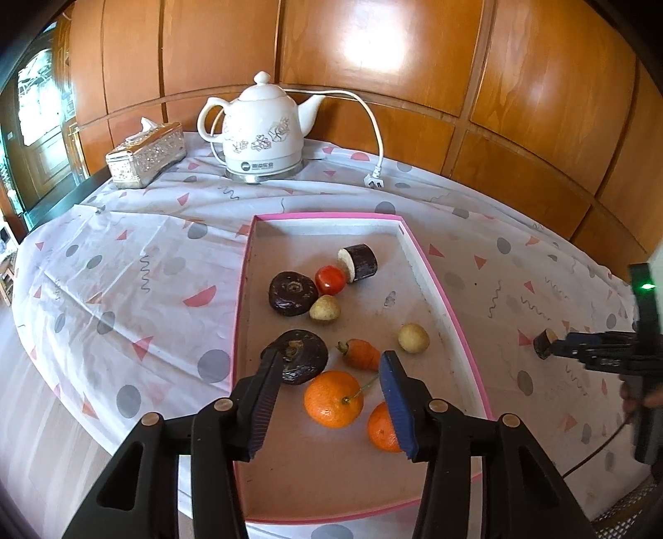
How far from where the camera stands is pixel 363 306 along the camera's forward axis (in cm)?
24.8

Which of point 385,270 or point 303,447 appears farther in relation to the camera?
point 385,270

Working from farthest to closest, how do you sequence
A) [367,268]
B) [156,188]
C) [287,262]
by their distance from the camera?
[156,188]
[287,262]
[367,268]

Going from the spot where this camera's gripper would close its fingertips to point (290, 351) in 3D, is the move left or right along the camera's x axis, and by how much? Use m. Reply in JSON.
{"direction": "left", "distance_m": 0.029}

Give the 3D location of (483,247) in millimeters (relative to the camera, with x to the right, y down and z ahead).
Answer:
(250, -68, 356)

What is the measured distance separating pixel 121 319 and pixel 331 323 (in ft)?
0.749

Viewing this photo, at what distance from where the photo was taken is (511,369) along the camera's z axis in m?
0.218

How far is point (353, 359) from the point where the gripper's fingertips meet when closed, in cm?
7.2

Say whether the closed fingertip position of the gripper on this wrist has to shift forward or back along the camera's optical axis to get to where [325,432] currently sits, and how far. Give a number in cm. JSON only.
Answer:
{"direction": "forward", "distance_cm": 3.7}

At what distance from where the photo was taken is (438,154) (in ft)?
1.414

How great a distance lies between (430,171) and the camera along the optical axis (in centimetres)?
46.1

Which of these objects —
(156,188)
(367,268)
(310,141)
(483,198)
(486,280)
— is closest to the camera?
(367,268)

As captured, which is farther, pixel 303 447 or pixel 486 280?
pixel 486 280

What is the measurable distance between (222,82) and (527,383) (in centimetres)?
79.0

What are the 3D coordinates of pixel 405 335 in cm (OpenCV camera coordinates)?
(6.5, 4.0, 20.9)

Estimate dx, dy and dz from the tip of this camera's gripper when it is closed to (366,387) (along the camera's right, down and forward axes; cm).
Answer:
(2.9, 4.3, 5.9)

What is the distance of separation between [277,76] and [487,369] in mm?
627

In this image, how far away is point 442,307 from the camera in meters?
0.230

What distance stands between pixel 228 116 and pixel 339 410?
1.481ft

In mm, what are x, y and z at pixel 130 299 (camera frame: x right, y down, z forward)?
(-226, 12, 225)

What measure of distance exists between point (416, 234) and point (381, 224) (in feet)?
0.213

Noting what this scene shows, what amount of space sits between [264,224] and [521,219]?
1.715 ft

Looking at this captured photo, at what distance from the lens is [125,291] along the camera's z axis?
23.1 centimetres

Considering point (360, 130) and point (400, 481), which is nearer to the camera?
point (400, 481)

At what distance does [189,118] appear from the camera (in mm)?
502

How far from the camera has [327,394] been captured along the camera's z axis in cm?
15.4

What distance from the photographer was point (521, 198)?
0.416 metres
